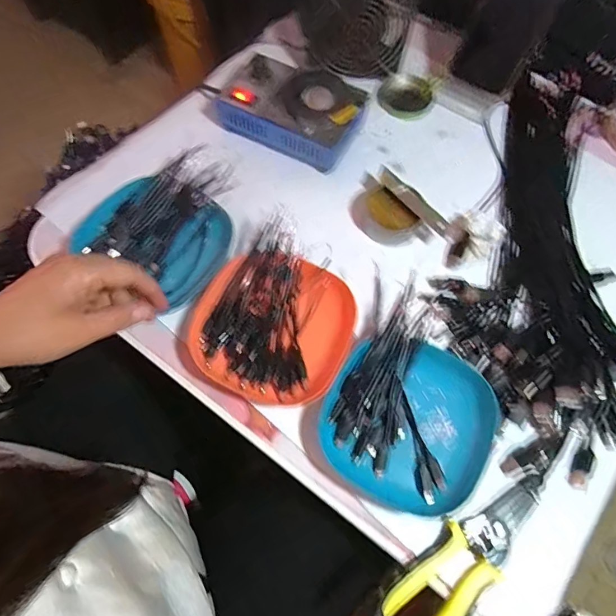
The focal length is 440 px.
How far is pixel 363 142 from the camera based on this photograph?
0.52 metres

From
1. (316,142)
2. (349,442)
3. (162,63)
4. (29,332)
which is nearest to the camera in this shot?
(29,332)

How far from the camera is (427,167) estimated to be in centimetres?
52.0

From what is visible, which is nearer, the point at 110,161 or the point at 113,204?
the point at 113,204

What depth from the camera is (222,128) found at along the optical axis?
0.50 metres

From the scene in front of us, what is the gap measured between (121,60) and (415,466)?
4.543 feet

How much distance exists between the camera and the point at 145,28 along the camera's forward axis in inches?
47.48

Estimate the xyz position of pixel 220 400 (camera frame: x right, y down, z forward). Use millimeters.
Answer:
(-80, 85, 393)

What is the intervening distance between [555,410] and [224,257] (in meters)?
0.33

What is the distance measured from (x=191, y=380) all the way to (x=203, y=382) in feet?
0.04

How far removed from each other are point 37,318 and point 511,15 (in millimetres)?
569

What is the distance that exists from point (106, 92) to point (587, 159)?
1313 mm

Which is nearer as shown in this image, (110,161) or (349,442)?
(349,442)

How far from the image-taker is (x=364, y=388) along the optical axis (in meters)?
0.39

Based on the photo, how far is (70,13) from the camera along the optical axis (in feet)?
3.82

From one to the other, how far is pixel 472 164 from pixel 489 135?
0.167 feet

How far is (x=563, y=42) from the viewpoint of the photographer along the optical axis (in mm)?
522

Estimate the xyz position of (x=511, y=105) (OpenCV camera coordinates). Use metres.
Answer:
(0.248, -0.246, 0.545)

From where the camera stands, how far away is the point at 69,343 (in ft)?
1.01

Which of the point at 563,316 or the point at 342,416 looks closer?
the point at 342,416

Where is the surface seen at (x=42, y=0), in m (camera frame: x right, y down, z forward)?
(-0.678, -0.780, 1.133)

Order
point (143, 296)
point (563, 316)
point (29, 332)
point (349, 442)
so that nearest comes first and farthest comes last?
point (29, 332), point (143, 296), point (349, 442), point (563, 316)

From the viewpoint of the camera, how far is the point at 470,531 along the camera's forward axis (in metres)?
0.35
